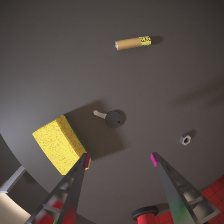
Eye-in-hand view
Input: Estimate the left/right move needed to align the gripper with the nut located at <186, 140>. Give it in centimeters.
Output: 13.6 centimeters to the right.
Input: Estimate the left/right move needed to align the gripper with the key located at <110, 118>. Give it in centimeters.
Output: 1.1 centimeters to the left.
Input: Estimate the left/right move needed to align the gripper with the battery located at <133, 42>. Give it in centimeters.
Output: 1.9 centimeters to the right.
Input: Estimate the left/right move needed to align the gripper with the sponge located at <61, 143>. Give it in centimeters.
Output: 8.4 centimeters to the left.
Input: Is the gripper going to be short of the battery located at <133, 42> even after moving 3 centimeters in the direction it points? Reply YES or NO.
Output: YES.
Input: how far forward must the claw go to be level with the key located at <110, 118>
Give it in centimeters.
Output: 6.4 centimeters.
